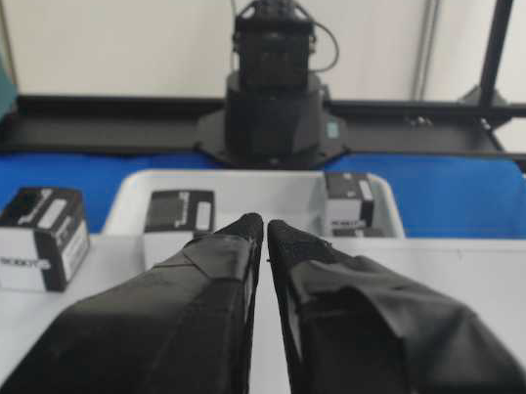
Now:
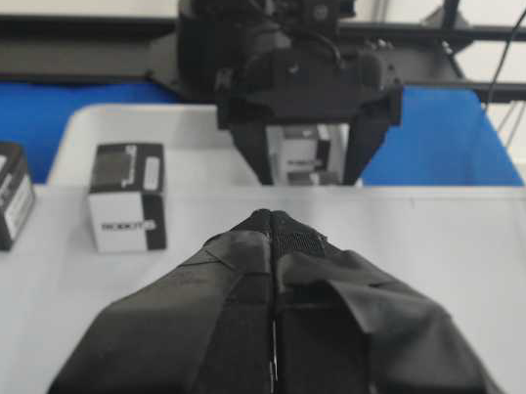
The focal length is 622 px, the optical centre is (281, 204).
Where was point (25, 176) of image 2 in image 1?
[82, 222]
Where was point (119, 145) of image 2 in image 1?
[173, 191]
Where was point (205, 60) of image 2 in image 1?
[252, 131]
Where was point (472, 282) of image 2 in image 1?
[524, 328]
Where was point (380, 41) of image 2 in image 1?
[419, 118]
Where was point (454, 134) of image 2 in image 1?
[496, 200]
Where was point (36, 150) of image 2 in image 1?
[89, 211]
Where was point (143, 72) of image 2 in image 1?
[192, 144]
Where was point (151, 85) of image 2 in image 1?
[199, 156]
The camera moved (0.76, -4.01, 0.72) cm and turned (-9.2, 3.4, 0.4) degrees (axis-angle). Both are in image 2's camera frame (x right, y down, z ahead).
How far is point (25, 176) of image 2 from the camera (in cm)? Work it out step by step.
In image 1: (82, 222)
Lens distortion: small
Without the rotation = (82, 222) rotated by (9.2, -3.4, -0.4) degrees = (38, 122)
Parallax in y = 122 - 176 = -54 px
Pixels from centre = 122 - 204 = -82 px
Depth = (focal length × move down - pixels from centre × move ahead) / parallax = (622 × (-4.01) - (-82) × 0.72) / (-54) = (-2494.22 - (-59.04)) / (-54) = -2435.18 / (-54) = 45.1 cm
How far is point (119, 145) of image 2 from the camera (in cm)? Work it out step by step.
In image 1: (173, 191)
Lens distortion: small
Without the rotation = (173, 191) rotated by (9.2, -3.4, -0.4) degrees = (132, 90)
Parallax in y = 90 - 145 = -55 px
Pixels from centre = 90 - 204 = -114 px
Depth = (focal length × move down - pixels from centre × move ahead) / parallax = (622 × (-4.01) - (-114) × 0.72) / (-55) = (-2494.22 - (-82.08)) / (-55) = -2412.14 / (-55) = 43.9 cm
